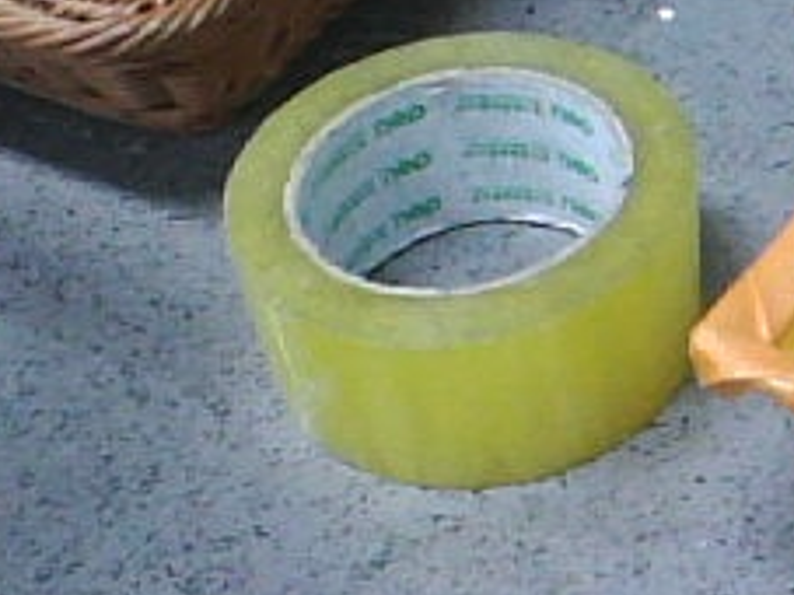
How about the tape, does it exceed 21 centimetres across?
no

Give me the depth of the tape. Roughly is fine.
about 37 centimetres

